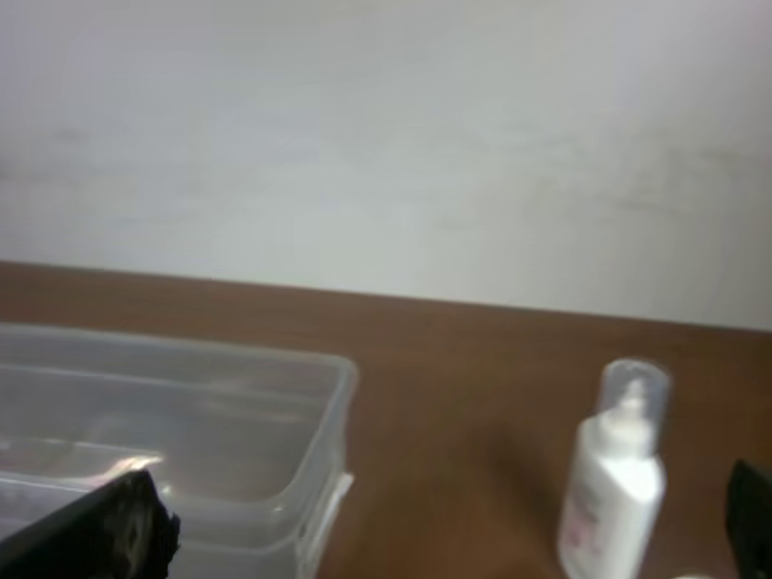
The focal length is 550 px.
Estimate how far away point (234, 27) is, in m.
0.56
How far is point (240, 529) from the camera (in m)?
0.25
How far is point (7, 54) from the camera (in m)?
0.62
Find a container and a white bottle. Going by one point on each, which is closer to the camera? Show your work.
Container: at (36, 410), depth ≈ 41.6 cm
White bottle: at (618, 475), depth ≈ 26.3 cm
Comparison: 26.3 < 41.6
Closer: white bottle
